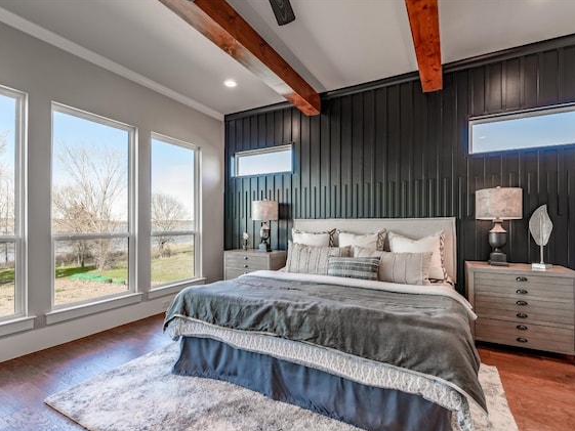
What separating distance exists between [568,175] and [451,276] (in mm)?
1497

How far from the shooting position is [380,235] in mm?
3460

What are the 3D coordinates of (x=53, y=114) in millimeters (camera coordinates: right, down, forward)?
(-2399, -1042, 3057)

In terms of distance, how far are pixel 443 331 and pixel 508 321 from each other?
5.64ft

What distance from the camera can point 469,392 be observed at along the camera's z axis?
134 cm

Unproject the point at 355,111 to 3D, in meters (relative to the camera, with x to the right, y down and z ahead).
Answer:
(0.92, -1.41, 3.93)

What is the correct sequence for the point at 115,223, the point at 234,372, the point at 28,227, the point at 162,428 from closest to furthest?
the point at 162,428
the point at 234,372
the point at 28,227
the point at 115,223

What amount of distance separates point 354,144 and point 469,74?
1489mm

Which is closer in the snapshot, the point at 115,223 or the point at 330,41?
the point at 330,41

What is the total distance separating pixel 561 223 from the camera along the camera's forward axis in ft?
9.45

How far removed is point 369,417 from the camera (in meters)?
1.65

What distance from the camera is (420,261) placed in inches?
107

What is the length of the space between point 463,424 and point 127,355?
2.67 metres

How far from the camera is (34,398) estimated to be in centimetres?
204

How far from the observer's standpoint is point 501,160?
3.12m

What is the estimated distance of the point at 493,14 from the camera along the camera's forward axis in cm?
255

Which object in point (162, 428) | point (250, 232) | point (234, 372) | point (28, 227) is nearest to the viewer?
point (162, 428)

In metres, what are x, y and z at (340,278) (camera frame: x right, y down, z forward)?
(0.51, 0.61, 2.77)

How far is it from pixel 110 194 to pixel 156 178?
25.6 inches

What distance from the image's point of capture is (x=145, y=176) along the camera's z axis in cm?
385

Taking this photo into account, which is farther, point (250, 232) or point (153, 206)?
point (250, 232)

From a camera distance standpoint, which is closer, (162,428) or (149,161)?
(162,428)

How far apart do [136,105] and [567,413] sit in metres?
4.92
